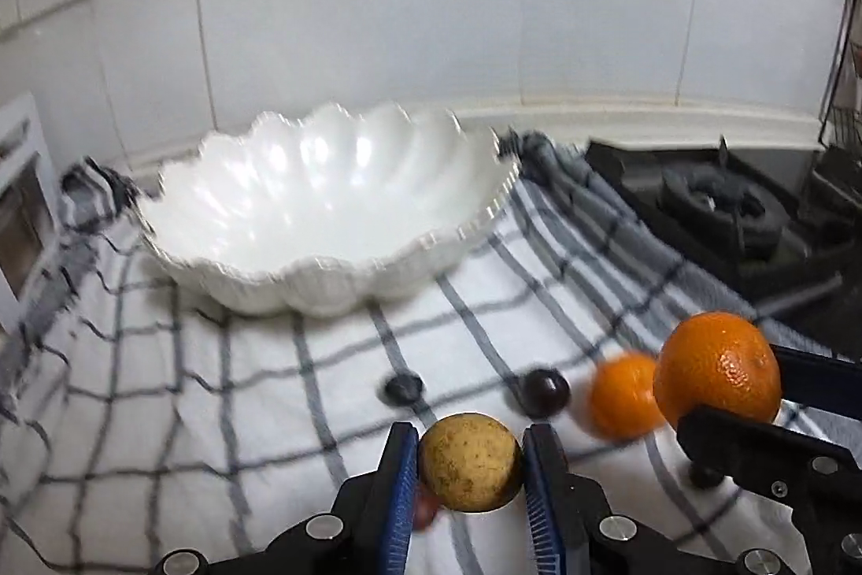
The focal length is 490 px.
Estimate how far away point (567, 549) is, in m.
0.076
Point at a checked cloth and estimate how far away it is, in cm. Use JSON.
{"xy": [177, 457], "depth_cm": 21.8}
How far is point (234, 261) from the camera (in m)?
0.333
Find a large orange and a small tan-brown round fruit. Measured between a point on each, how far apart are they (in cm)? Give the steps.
Large orange: pixel (718, 366), depth ≈ 13.1 cm
Small tan-brown round fruit: pixel (470, 462), depth ≈ 11.1 cm
Offset across the image ≈ 7.7 cm
Depth offset = 13.1 − 11.1 = 2.0 cm
Straight-line distance = √(offset across the image² + depth offset²) = √(7.7² + 2.0²) = 8.0 cm
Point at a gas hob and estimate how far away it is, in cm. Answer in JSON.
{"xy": [736, 220], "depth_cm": 30.5}
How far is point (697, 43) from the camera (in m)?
0.546
